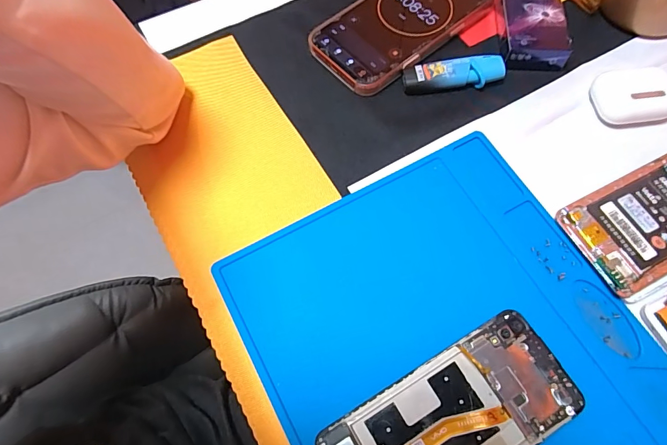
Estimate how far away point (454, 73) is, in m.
0.314
